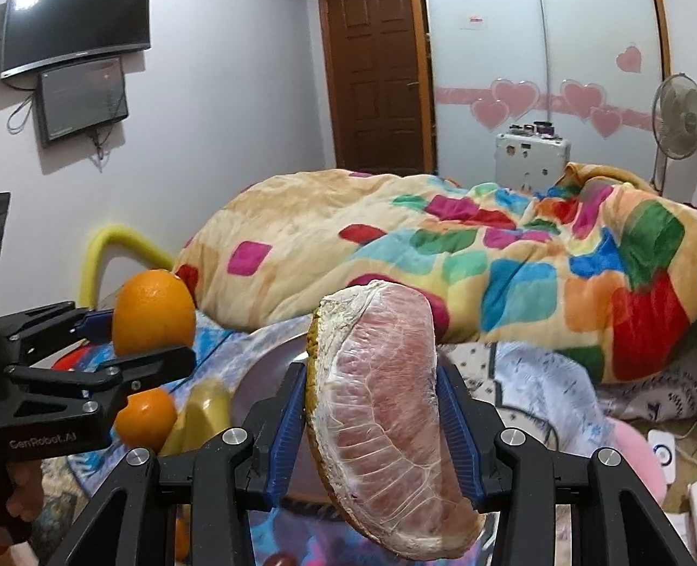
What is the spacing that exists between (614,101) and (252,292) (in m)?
2.06

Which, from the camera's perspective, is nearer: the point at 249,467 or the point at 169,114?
the point at 249,467

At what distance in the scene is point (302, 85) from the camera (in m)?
2.33

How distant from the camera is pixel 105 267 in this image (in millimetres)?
1122

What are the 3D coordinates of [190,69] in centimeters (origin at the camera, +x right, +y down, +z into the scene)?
(-83.8, -111.1, 134.2)

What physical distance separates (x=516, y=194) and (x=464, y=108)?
3.505 ft

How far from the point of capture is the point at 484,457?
0.07 m

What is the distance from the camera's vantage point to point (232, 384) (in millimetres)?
308

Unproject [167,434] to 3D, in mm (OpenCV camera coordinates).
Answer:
(-154, 125, 231)

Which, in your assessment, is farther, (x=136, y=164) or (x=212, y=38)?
(x=212, y=38)

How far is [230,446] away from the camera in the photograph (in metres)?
0.07

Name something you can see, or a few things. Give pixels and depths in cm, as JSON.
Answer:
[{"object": "pomelo wedge", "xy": [388, 415], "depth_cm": 9.9}, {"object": "purple plate", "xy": [271, 366], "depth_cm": 30.8}]

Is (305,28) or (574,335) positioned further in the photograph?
(305,28)

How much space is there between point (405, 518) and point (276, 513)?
0.15 m

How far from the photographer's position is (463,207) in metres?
0.88

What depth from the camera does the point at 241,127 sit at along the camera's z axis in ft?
5.97

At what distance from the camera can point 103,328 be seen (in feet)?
0.57

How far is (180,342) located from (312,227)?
22.67 inches
